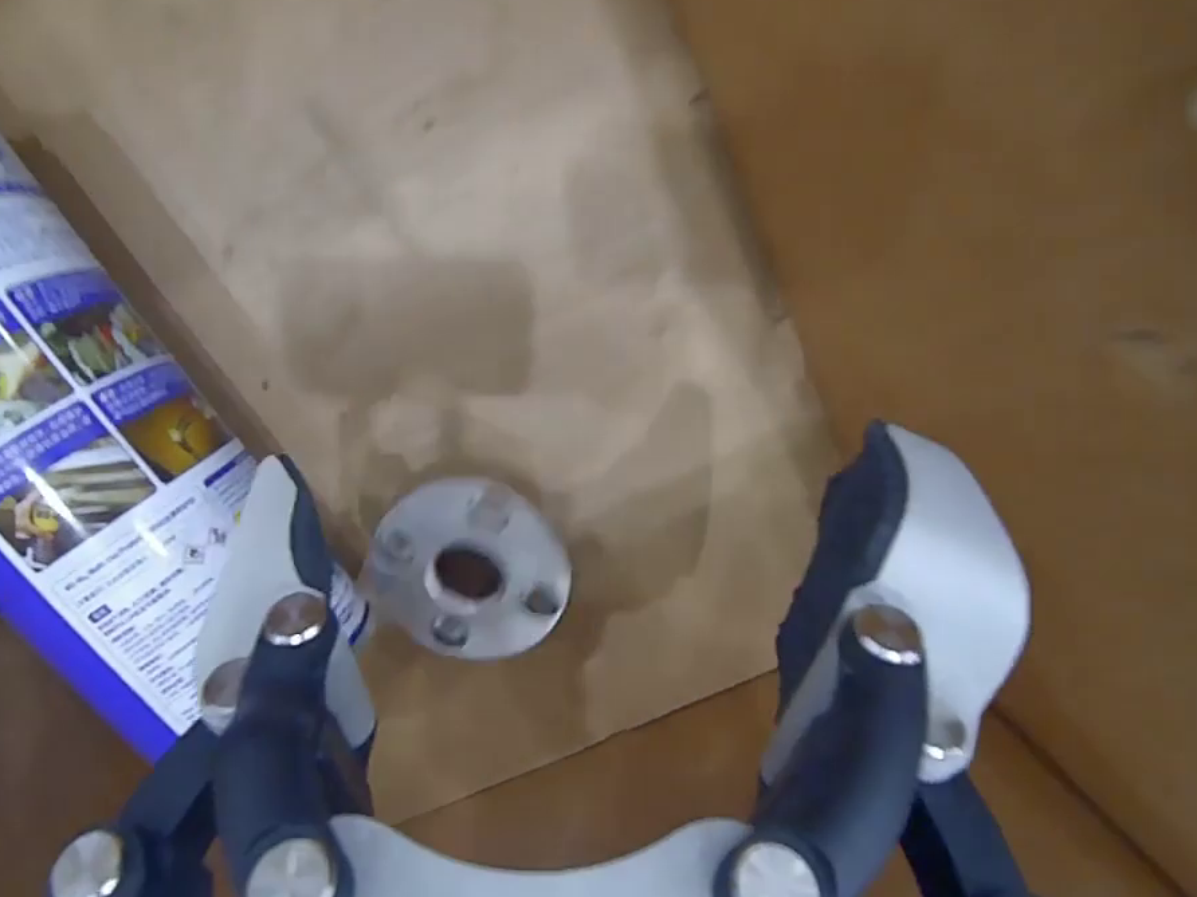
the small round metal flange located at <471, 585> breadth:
0.056 metres
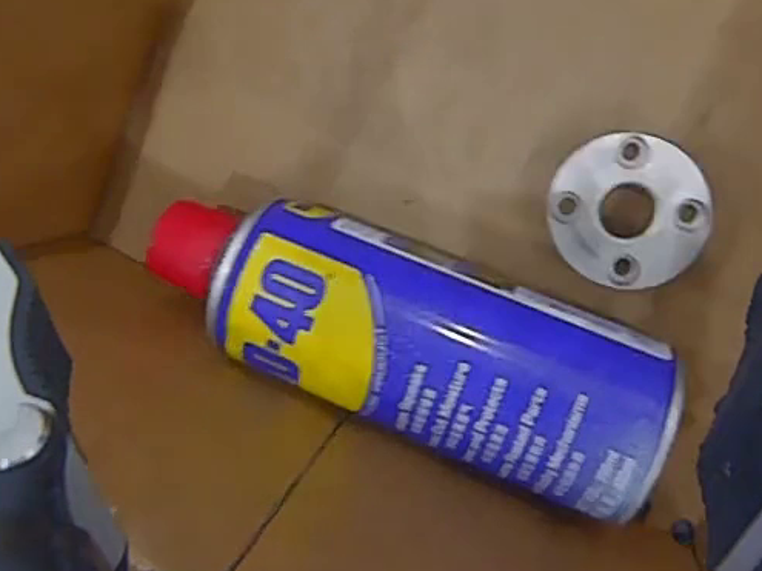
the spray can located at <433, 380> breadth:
0.061 metres
